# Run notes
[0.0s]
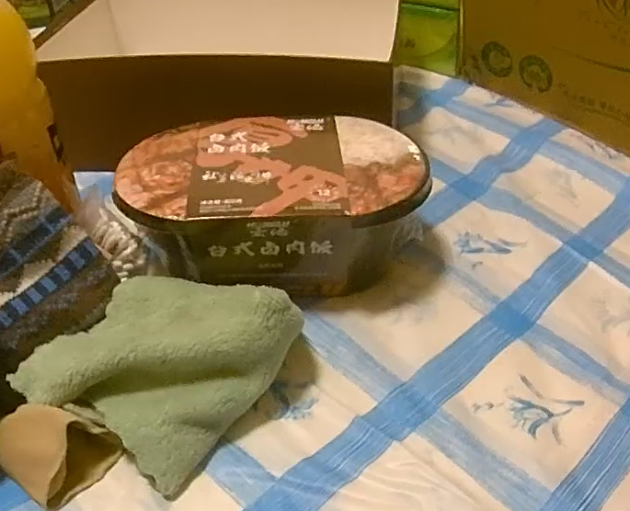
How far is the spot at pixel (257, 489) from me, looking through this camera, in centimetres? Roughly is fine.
36
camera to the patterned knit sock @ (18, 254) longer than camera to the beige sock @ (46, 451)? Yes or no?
Yes.
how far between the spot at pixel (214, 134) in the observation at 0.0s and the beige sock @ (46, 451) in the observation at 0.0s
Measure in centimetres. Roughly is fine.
26
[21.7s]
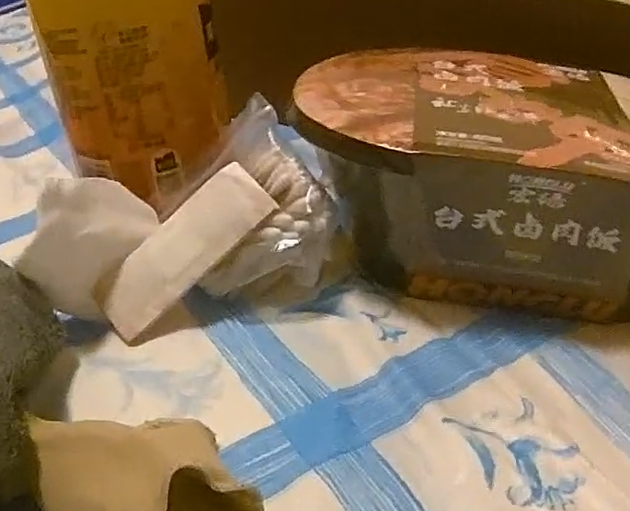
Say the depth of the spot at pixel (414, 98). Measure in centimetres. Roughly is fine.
29
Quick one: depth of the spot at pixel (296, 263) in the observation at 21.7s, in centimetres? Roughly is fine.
29
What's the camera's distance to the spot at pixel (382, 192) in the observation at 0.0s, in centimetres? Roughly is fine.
43
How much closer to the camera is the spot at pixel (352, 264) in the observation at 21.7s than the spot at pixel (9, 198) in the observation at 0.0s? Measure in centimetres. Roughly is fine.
7
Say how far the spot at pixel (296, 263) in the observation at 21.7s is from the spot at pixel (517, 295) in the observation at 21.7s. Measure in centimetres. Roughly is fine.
10
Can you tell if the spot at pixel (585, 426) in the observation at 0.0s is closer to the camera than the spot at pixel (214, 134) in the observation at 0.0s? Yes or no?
Yes.
